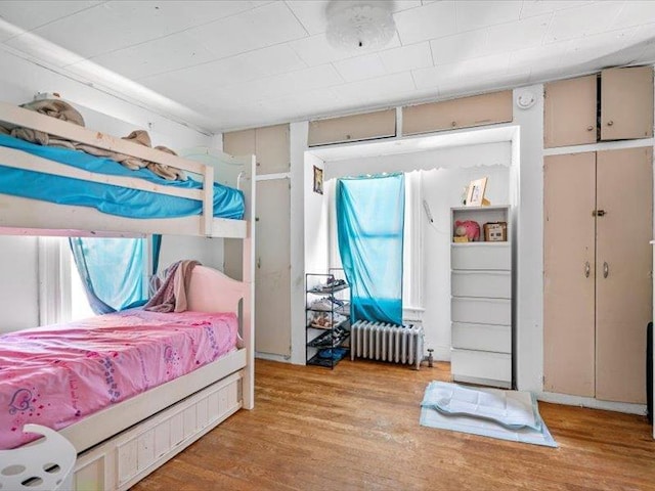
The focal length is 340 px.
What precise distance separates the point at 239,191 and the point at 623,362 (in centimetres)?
321

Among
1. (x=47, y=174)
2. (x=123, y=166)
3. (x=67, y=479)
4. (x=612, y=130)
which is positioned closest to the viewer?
(x=67, y=479)

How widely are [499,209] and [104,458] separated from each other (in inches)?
132

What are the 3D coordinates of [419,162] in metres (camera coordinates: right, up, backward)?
(0.98, 0.90, -3.65)

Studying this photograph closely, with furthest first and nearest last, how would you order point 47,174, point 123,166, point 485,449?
point 485,449, point 123,166, point 47,174

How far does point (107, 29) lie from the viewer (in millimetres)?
2068

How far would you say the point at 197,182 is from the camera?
2.25 m

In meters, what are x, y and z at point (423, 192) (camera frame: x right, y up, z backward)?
(1.06, 0.58, -3.76)

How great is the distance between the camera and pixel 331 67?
8.33 ft

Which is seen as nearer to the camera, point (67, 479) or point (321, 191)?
point (67, 479)

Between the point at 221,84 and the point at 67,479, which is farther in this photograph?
the point at 221,84

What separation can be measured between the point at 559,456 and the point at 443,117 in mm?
2689

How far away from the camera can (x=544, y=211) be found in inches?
110

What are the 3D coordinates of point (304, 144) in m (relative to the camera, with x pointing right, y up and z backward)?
(-0.25, 1.08, -3.64)

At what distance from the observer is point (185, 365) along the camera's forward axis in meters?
2.14

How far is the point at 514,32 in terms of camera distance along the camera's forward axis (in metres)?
2.11

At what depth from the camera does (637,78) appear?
2531 mm

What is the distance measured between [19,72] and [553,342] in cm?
445

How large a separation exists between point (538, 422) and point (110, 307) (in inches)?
133

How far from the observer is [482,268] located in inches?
120

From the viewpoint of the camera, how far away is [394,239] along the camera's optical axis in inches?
149

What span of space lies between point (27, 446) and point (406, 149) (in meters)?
3.53
